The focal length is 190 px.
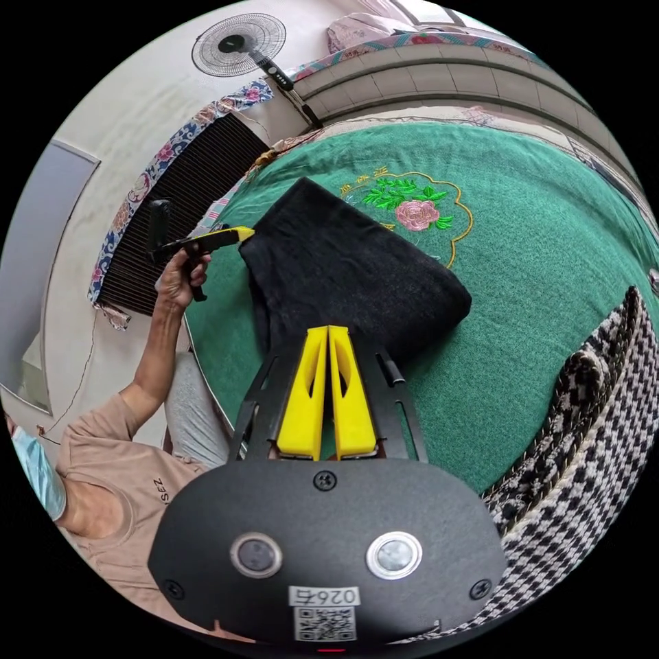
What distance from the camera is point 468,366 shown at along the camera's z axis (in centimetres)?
17.0

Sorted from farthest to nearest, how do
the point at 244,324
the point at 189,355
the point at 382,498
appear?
1. the point at 189,355
2. the point at 244,324
3. the point at 382,498

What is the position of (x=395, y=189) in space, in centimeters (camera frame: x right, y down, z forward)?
(11.4, -25.9, 28.4)

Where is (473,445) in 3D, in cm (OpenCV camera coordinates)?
(14.1, 11.2, 14.3)

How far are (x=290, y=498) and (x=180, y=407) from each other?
1.863 ft

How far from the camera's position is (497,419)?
5.42 inches

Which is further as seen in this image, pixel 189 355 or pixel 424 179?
pixel 189 355

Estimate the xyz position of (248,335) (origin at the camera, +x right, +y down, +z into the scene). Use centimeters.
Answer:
(-16.5, 0.4, 36.4)

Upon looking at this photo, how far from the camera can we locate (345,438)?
0.207 ft

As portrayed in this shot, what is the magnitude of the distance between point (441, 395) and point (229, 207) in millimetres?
1155

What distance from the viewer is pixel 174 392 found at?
0.41m

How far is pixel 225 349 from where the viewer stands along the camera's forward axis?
39.4cm

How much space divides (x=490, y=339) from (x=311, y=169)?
2.110ft

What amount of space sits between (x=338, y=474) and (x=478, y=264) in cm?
25.5

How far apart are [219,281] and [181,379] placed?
0.31m

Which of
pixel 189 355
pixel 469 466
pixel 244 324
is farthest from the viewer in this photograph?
pixel 189 355

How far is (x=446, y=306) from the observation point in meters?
0.16

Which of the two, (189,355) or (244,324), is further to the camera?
(189,355)

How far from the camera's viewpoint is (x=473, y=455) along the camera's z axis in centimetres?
13.9

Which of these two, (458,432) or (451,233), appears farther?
(451,233)

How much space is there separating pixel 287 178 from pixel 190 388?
0.75 m

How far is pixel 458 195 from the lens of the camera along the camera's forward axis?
0.21m

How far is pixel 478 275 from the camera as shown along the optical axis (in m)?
0.18
